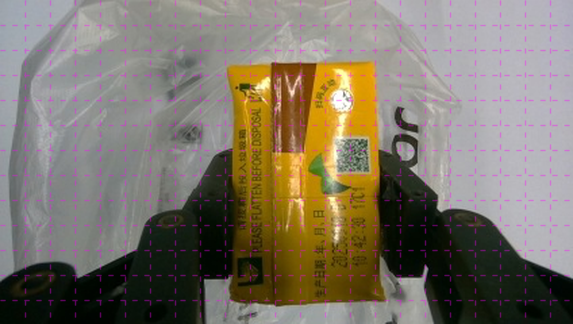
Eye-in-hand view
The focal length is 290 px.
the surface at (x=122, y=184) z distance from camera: 20 cm
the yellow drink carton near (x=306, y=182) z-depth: 8 cm
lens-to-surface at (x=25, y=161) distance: 14 cm
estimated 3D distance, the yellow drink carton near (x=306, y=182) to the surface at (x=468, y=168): 22 cm
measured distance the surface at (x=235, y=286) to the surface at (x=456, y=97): 24 cm
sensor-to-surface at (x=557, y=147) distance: 25 cm
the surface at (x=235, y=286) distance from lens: 8 cm
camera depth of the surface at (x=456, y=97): 24 cm
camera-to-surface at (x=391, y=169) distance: 9 cm
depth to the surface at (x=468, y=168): 24 cm
